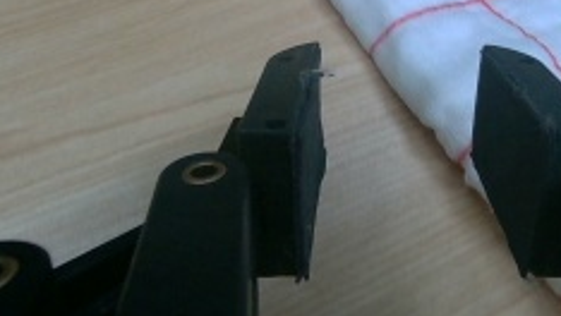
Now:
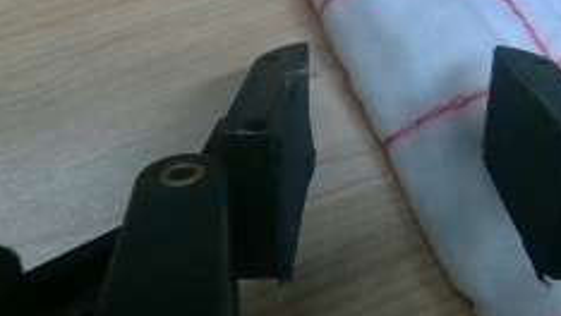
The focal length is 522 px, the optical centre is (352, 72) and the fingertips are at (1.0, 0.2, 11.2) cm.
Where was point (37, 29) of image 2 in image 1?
[137, 0]
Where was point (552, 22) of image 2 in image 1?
out of view
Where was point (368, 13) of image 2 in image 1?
out of view
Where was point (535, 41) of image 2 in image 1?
out of view
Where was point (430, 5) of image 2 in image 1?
out of view
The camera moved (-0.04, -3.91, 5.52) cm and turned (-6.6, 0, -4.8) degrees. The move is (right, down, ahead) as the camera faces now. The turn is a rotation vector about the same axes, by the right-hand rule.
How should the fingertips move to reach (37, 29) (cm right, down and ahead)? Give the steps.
Match in image 1: (137, 0)
Lens distortion: small
With the camera's turn undone = (137, 0) rotated by (6.6, 0, 4.8) degrees = (141, -81)
Shift in y = -81 - 29 = -110 px
Pixels from centre = -81 - 72 = -153 px
Depth = (focal length * move down - pixels from centre * move ahead) / shift = (522 * (-3.91) - (-153) * 5.52) / (-110) = (-2041.02 - (-844.56)) / (-110) = -1196.46 / (-110) = 10.9 cm
Right of the camera = (x - centre x) * depth / focal length = (37 - 352) * 10.9 / 522 = -6.6 cm
Down from the camera = (y - centre y) * depth / focal length = (29 - 72) * 10.9 / 522 = -0.9 cm
From the fingertips = (right, down, depth) - fingertips = (-6.6, -0.9, 10.9) - (1.0, 0.2, 11.2) = (-7.6, -1.1, -0.3) cm
Would closing now pinch that exact spot? no
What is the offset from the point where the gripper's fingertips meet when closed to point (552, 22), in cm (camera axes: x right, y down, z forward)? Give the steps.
Match in image 1: out of view, so can't triangulate
Depth by eye ≈ 11.9 cm
Right of the camera = (x - centre x) * depth / focal length = (552 - 352) * 11.9 / 522 = 4.6 cm
Down from the camera = (y - centre y) * depth / focal length = (22 - 72) * 11.9 / 522 = -1.1 cm
From the fingertips = (right, down, depth) - fingertips = (4.6, -1.1, 11.9) - (1.0, 0.2, 11.2) = (3.6, -1.3, 0.7) cm
Would closing now pinch that exact spot? maybe
